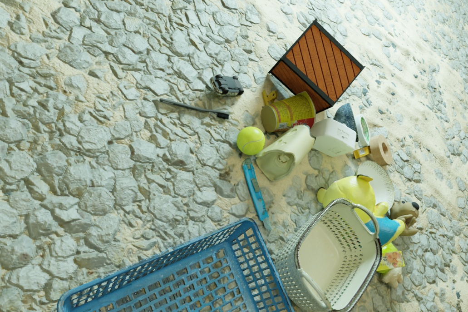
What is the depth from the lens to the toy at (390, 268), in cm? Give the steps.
Opposite edges: (392, 243), (383, 282)
Actual size across the line of sight ≈ 10.5 cm
Size in pixels = √((392 − 383)² + (282 − 243)²) = 40 px
Focal length ≈ 420 px
Depth = focal length × actual size ÷ size in pixels = 420 × 10.5 ÷ 40 = 110.2 cm
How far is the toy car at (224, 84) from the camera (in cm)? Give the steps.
Opposite edges: (211, 84), (241, 85)
Actual size across the line of sight ≈ 7.2 cm
Size in pixels = √((241 − 211)² + (85 − 84)²) = 30 px
Depth = focal length × actual size ÷ size in pixels = 420 × 7.2 ÷ 30 = 100.8 cm
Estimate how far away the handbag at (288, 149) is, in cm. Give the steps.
Opposite edges: (258, 168), (310, 128)
Actual size across the line of sight ≈ 15.3 cm
Size in pixels = √((310 − 258)² + (168 − 128)²) = 66 px
Depth = focal length × actual size ÷ size in pixels = 420 × 15.3 ÷ 66 = 97.4 cm
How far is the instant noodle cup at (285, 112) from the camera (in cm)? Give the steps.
Opposite edges: (262, 125), (314, 107)
Actual size across the line of sight ≈ 13.8 cm
Size in pixels = √((314 − 262)² + (125 − 107)²) = 55 px
Depth = focal length × actual size ÷ size in pixels = 420 × 13.8 ÷ 55 = 105.4 cm
